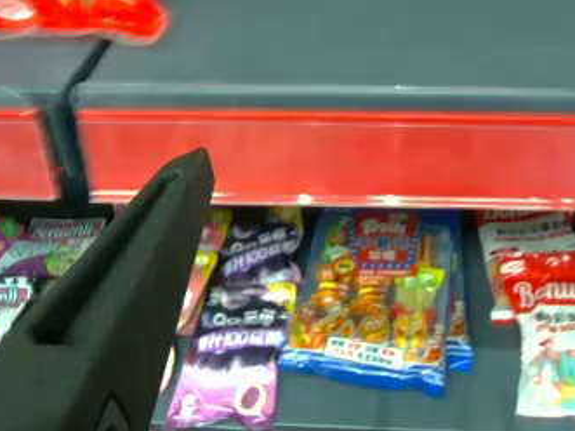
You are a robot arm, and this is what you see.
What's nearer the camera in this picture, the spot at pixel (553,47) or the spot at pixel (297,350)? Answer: spot at pixel (553,47)
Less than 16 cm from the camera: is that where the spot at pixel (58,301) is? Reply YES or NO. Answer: YES
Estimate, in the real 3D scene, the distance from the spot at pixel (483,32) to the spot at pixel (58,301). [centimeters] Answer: 21.3
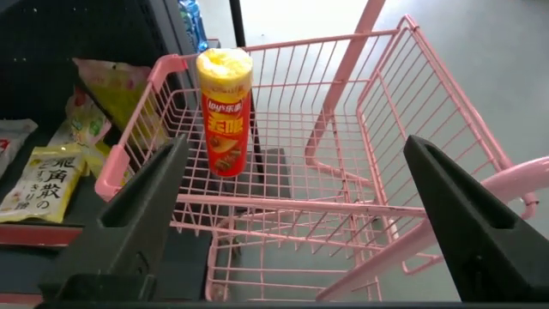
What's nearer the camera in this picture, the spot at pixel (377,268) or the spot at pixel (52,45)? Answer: spot at pixel (377,268)
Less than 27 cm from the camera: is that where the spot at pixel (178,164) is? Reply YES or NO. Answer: YES
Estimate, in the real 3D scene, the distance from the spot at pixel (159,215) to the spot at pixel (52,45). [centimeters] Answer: 64.3
